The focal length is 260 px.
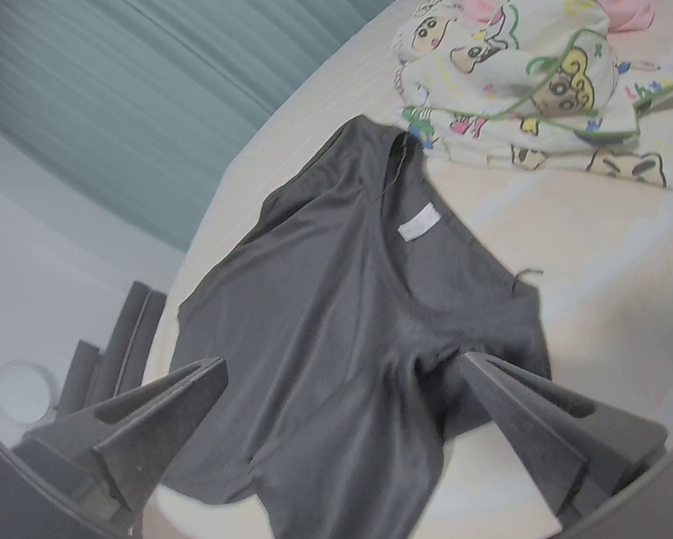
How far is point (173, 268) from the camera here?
2.233 meters

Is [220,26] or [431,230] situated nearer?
[431,230]

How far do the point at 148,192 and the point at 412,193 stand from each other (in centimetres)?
232.3

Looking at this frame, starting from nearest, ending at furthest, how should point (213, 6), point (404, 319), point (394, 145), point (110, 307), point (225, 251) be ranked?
point (404, 319) → point (394, 145) → point (225, 251) → point (213, 6) → point (110, 307)

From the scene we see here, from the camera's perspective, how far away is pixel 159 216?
1.990m

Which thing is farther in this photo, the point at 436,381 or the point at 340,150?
the point at 340,150

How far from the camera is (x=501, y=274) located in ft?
0.437

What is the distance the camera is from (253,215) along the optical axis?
50.6cm

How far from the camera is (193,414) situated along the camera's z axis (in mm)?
73

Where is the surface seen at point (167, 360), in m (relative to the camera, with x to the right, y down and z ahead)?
(-0.392, 0.222, 0.533)

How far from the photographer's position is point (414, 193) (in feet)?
0.668

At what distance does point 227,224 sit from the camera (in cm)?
63.7

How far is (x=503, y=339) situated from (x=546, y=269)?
4.5 cm

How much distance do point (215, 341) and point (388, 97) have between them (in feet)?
1.465

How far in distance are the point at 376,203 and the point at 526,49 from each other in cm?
15.6

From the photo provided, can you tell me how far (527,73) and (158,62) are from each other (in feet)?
6.135

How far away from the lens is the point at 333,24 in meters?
1.002

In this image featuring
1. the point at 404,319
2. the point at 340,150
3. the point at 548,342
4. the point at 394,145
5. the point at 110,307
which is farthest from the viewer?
the point at 110,307

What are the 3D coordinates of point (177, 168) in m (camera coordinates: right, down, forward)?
(-1.210, -0.724, 1.659)

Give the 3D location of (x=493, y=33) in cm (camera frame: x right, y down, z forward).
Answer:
(10.5, -14.9, 10.9)

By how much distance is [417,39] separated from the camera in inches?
7.41

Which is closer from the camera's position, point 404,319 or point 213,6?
point 404,319

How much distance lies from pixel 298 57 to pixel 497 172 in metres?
1.501
